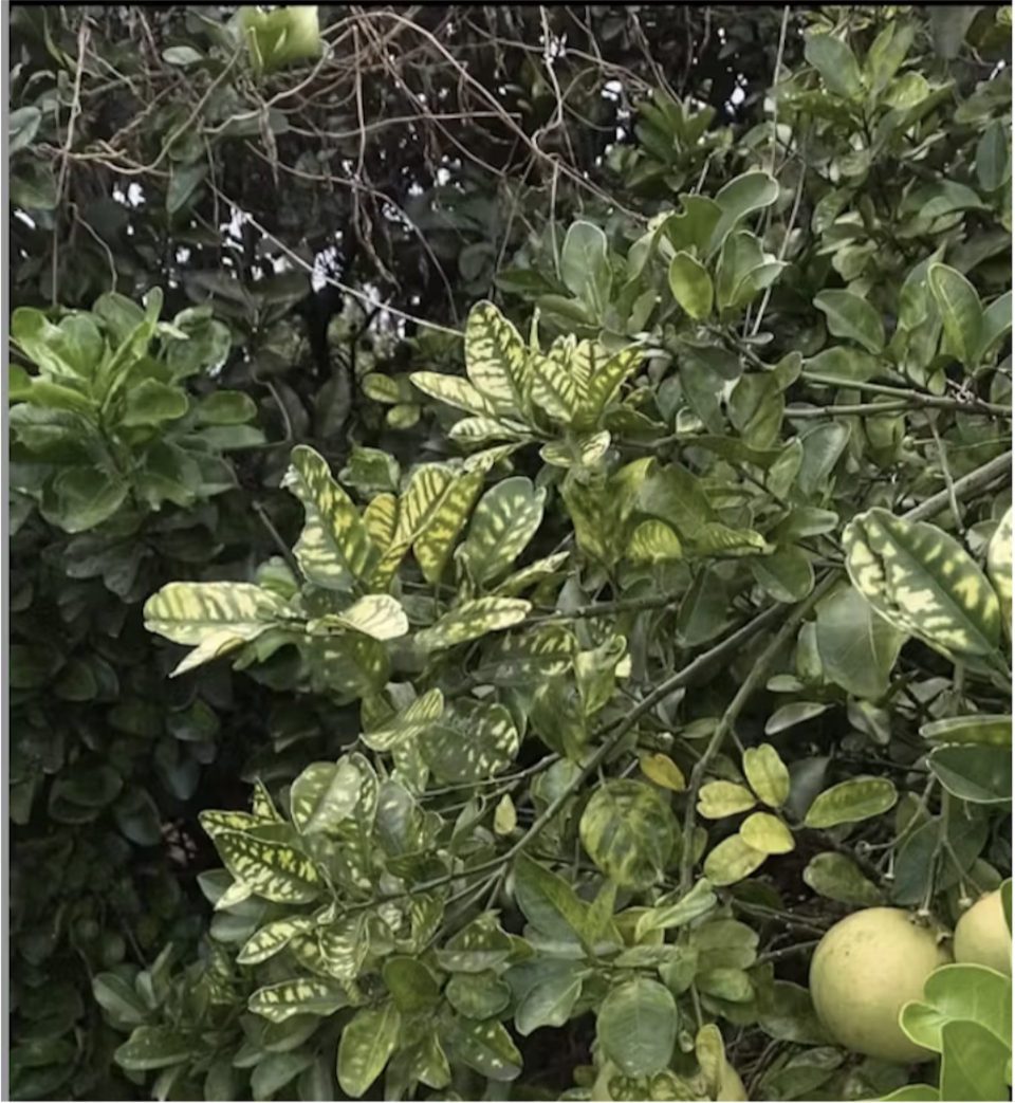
Which one is farther, camera-wise: the yellow fruit located at <873, 980> or the leaf with yellow spots located at <922, 584>?
=> The yellow fruit.
I want to know how far point <918, 902> is from the camera.
=> 1.31m.
How far is point <194, 598> from where the picture was taken?
=> 1.29m.
What's the spatial distance between the leaf with yellow spots located at <922, 584> and the yellow fruit located at <873, 980>?
=> 0.35m.
Camera distance of point <624, 585>?
=> 1.48m.
In the actual world, point <624, 585> is how far from point <918, 902>?
=> 0.34m.
What distance separates point <946, 882> from point <194, 598>?
=> 0.57m.
Along the viewing direction, how far away is point <946, 882>?
=> 1.31m.
